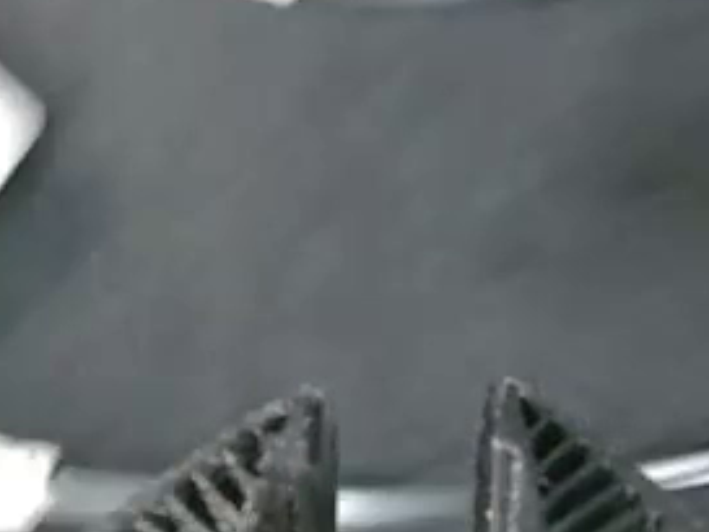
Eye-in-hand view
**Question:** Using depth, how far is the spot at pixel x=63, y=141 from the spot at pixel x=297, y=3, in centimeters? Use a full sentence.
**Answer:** The real-world distance between the spot at pixel x=63, y=141 and the spot at pixel x=297, y=3 is approximately 4.1 cm.

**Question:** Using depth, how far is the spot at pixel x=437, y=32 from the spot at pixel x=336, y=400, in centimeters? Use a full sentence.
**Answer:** The real-world distance between the spot at pixel x=437, y=32 and the spot at pixel x=336, y=400 is approximately 5.5 cm.

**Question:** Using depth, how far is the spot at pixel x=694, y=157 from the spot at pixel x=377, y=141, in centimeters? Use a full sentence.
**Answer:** The real-world distance between the spot at pixel x=694, y=157 and the spot at pixel x=377, y=141 is approximately 4.2 cm.

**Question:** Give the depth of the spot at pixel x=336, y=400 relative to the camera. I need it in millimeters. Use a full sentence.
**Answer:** The estimated depth of the spot at pixel x=336, y=400 from the camera is 171 mm.

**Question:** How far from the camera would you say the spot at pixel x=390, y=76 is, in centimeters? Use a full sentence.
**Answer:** The distance between the lens and the spot at pixel x=390, y=76 is 16.0 cm.

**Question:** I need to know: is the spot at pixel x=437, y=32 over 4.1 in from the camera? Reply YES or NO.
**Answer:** YES.

